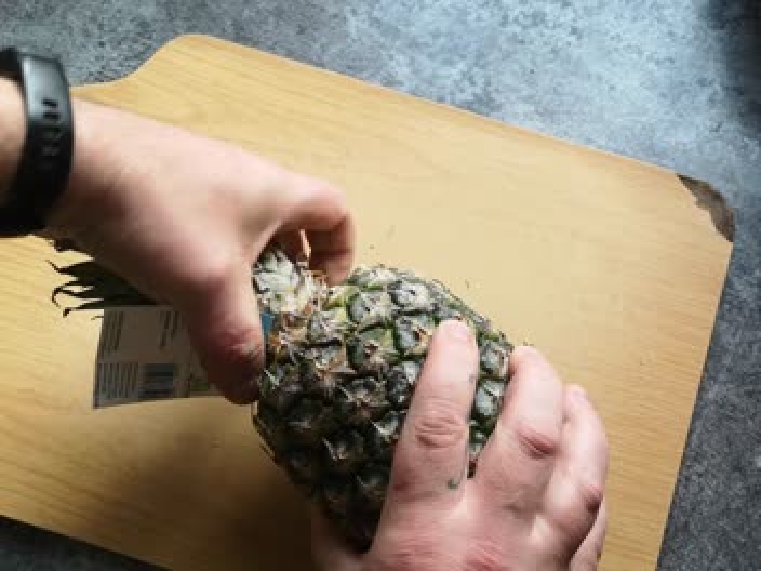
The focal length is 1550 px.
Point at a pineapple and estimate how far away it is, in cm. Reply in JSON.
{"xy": [344, 373], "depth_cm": 72.7}
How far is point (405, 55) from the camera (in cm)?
102.9
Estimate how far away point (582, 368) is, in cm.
88.3
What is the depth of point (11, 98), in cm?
69.9
